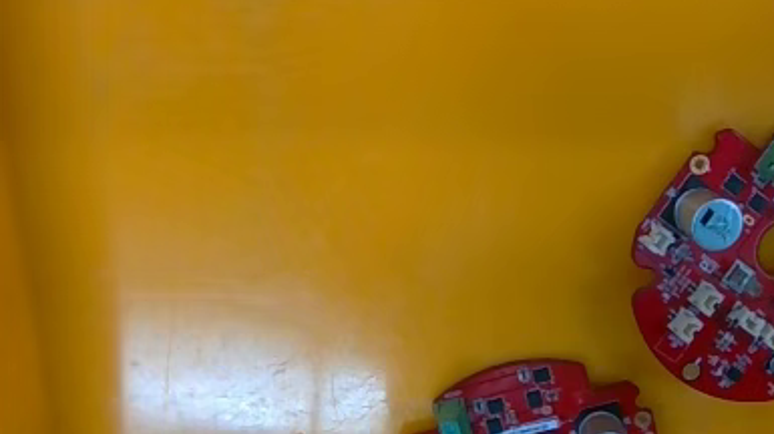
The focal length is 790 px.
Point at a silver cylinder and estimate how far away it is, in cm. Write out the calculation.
Position in the image: (712, 224)
Edge pixels: (682, 195), (735, 241)
Size in pixels = √((735 − 682)² + (241 − 195)²) = 70 px
Actual size ≈ 2.0 cm
Distance = focal length × actual size / size in pixels = 790 × 2.0 / 70 = 22.6 cm
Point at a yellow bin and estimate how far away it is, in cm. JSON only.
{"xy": [302, 67], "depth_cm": 23.7}
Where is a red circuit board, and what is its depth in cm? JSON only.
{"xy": [553, 402], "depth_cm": 27.0}
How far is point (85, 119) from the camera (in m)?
0.239
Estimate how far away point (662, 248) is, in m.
0.243
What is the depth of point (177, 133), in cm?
24.1
